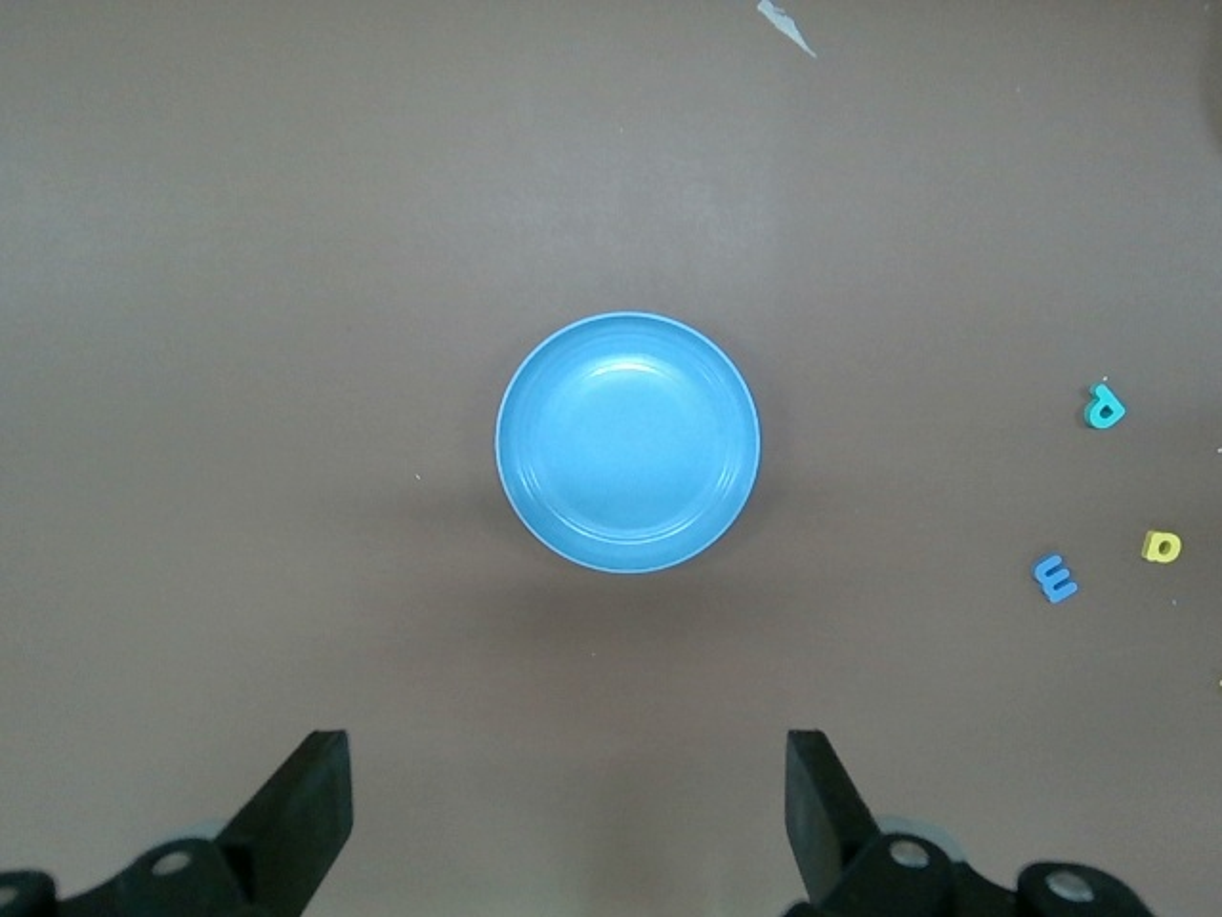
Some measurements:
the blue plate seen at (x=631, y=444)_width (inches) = 7.8
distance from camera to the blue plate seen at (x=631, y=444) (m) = 0.570
